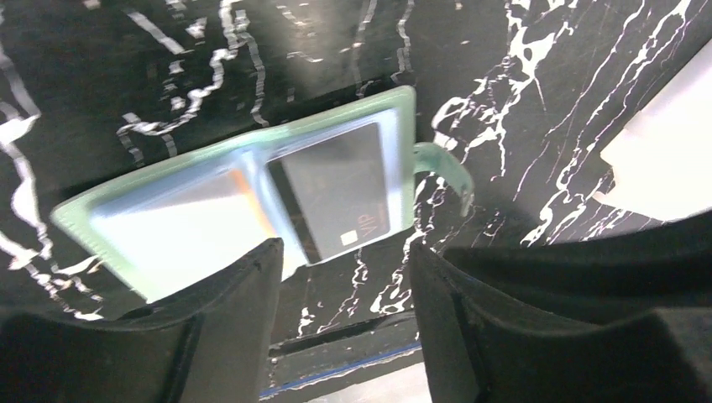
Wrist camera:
What distance is the dark credit card at (x=337, y=190) from the camera at? No need to be exact.
18 cm
What is the depth value of pixel (x=429, y=228)? No need to be exact.
26 cm
From where this photo was taken, how far away is pixel (x=251, y=145)? No need to be exact.
15 cm
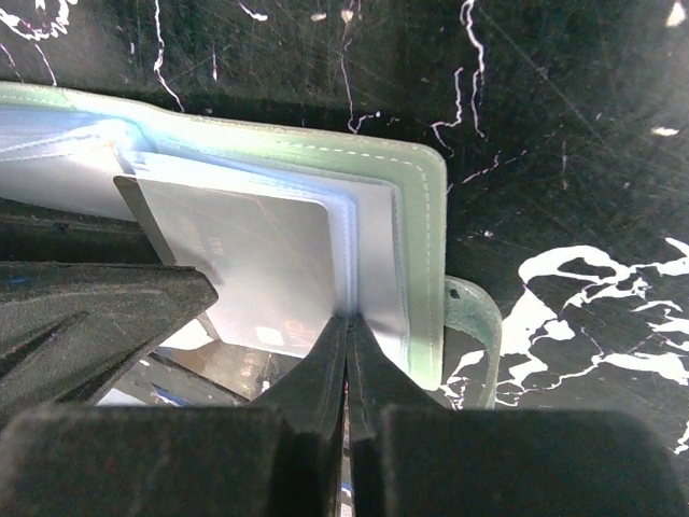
What distance is pixel (x=12, y=260) from the camera at? No need to be exact.
12 cm
What is the depth value of pixel (x=286, y=312)? No need to be exact.
15 cm
From where this photo was taken, how far away is pixel (x=275, y=282)? No need to be exact.
14 cm
